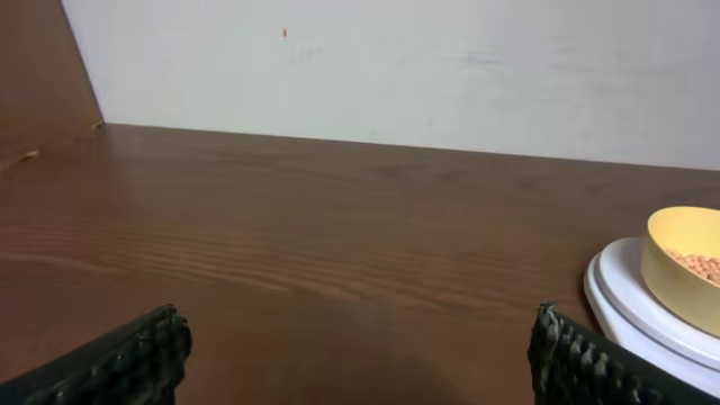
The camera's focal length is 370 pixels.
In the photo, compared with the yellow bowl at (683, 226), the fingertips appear lower.
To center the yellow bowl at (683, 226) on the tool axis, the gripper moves 11 in to the right and 3 in down.
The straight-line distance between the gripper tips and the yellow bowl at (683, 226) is 14 in.
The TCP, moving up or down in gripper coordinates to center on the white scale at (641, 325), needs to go 5 in down.
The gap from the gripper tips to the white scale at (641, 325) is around 11 in.
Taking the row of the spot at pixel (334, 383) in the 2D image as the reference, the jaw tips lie above it.
